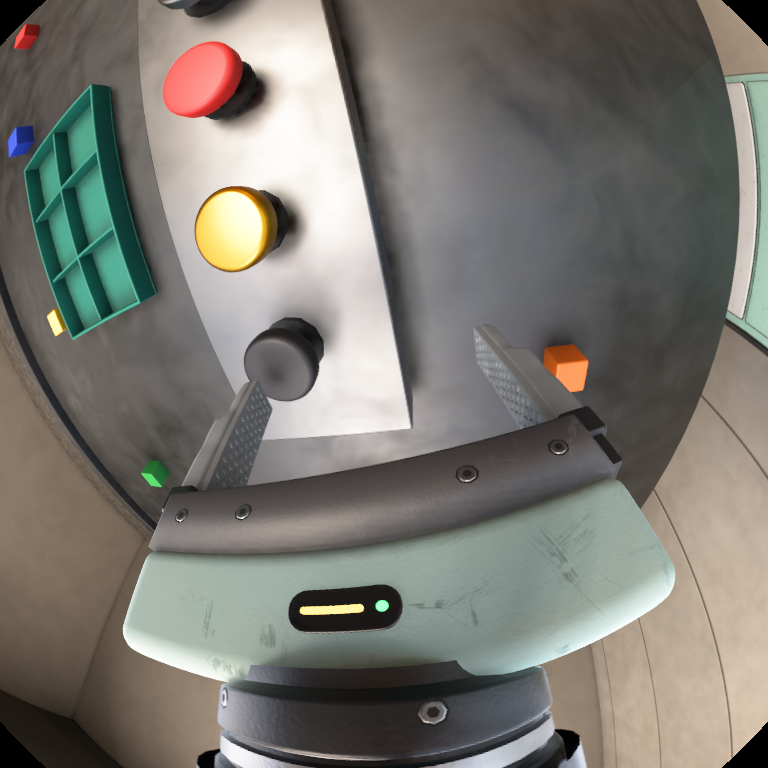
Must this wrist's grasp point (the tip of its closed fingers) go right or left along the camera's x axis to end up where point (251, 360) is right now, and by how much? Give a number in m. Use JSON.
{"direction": "left", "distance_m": 0.065}

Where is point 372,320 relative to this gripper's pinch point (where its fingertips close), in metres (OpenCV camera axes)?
(0.002, -0.030, 0.026)

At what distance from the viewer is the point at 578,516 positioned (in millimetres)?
42

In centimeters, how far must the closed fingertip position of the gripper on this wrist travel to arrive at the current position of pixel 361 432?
8.7

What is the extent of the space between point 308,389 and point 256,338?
0.133 feet

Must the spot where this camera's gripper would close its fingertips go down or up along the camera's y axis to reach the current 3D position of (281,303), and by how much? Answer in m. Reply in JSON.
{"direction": "up", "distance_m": 0.042}

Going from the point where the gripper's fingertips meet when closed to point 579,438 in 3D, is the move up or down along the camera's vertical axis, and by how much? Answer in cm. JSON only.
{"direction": "down", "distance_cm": 1.9}

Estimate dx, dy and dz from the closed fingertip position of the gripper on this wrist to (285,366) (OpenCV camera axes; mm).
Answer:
(-44, -2, 8)

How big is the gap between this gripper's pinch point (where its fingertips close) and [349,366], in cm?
4.6

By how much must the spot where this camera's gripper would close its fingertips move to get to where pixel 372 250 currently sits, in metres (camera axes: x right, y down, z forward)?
(0.003, -0.065, 0.002)

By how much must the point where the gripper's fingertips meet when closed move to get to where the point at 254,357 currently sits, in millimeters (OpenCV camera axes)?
(-62, -8, 6)

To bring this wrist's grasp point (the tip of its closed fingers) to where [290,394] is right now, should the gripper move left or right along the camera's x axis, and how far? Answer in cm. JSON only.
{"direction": "left", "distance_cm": 4.5}

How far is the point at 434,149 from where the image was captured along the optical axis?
0.151 metres

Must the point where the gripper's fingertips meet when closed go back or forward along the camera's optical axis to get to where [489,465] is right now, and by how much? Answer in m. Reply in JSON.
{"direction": "back", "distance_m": 0.094}

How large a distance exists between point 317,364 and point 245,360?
1.63 inches

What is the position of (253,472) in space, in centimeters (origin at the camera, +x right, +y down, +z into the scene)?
(-15.5, 10.5, 33.3)

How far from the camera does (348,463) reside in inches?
12.13

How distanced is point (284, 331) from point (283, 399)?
1.60 inches

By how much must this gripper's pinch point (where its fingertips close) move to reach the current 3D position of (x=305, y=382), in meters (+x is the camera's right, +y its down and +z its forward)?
(-0.034, 0.006, 0.013)

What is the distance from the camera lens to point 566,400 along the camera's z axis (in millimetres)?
85
